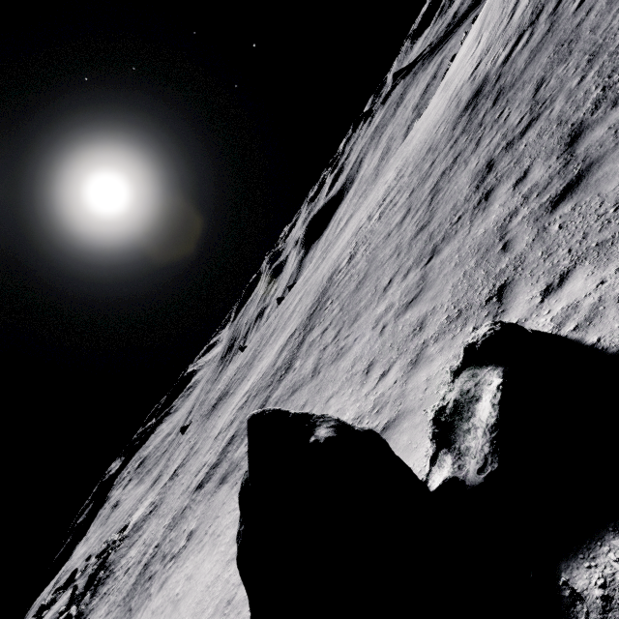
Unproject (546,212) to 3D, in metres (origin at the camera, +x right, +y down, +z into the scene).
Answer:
(4.65, -1.91, 6.07)

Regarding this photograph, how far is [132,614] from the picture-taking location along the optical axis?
1492cm

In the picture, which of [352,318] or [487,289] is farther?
[352,318]

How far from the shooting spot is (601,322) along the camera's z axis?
3.64 metres

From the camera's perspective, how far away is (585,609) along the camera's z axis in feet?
6.77

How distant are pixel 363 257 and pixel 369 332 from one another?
782cm

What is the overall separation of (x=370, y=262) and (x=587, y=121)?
9376 mm

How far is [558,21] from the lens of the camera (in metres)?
10.4

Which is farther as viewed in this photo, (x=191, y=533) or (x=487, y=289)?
(x=191, y=533)

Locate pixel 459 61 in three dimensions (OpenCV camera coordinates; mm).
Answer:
(11328, -18686, 23312)

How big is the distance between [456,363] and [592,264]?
2523 millimetres

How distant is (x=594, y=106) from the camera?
6559 mm

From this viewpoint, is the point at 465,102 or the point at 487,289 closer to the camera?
the point at 487,289

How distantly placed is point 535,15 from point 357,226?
1440 centimetres

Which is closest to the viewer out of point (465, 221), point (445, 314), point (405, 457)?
point (405, 457)

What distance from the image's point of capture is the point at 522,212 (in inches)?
266

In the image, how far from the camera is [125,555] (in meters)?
28.4

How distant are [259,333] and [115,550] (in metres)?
28.2

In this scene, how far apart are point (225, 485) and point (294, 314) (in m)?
16.0

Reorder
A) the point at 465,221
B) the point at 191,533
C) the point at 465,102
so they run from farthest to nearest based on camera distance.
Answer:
the point at 465,102 → the point at 191,533 → the point at 465,221

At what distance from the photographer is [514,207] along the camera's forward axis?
715 cm

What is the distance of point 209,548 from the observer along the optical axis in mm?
10312

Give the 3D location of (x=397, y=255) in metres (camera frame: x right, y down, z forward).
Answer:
(3.51, -2.15, 12.42)
